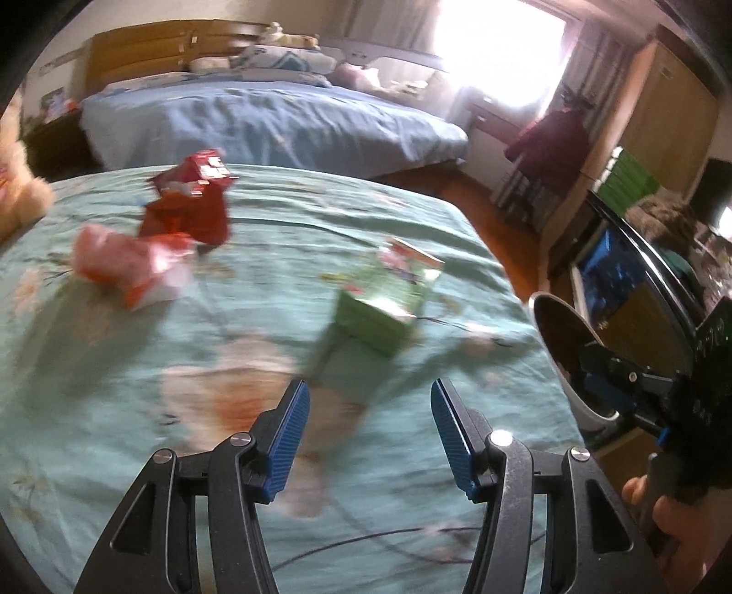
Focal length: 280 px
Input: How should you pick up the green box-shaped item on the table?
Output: Close the jaws gently on its opposite sides so that it doesn't get crushed, then lift it straight up.
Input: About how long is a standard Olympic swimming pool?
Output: 50 metres
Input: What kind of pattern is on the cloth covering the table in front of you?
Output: The cloth has a pattern of large flowers with thin, dark stems.
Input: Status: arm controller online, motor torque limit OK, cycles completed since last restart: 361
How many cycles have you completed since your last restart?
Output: I have completed 361 cycles since my last restart.
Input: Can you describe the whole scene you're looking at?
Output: I see a bedroom with a cloth-covered table in front of my gripper, holding a green box and some crumpled red and pinkish packaging. Behind the table is a bed with a wooden headboard, next to a bright window. A dark red garment hangs near the window, and there is an open bin beside the table on the right.
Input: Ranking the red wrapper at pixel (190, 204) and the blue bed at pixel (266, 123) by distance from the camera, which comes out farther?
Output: The blue bed
